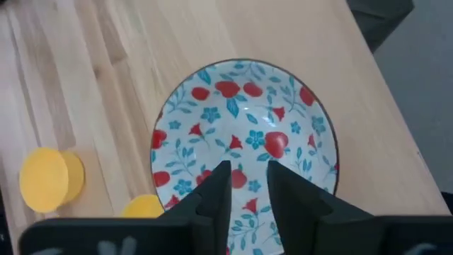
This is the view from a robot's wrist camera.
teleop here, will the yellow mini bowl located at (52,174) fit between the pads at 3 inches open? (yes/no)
No.

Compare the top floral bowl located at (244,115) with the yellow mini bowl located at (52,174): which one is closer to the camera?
The top floral bowl.

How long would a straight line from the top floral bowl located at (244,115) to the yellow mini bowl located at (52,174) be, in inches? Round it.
17 inches.

